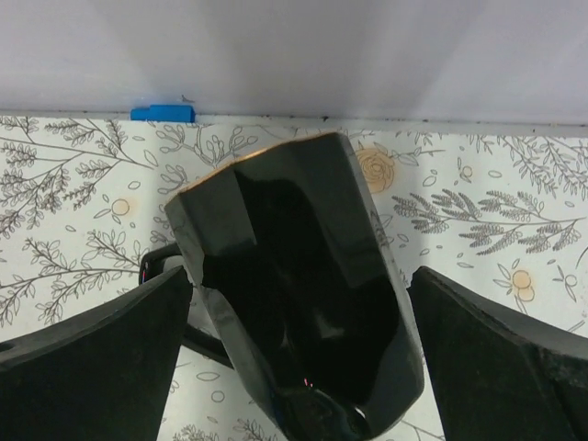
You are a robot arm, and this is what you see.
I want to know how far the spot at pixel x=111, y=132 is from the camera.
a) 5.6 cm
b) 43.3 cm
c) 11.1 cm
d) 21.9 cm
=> d) 21.9 cm
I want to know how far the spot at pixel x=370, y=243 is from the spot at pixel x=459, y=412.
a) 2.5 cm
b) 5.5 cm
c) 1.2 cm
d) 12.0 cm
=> b) 5.5 cm
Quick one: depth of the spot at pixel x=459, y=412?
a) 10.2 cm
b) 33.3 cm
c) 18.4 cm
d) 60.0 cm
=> a) 10.2 cm
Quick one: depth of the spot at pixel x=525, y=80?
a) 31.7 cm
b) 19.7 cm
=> b) 19.7 cm
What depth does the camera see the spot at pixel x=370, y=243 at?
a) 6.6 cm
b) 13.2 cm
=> b) 13.2 cm
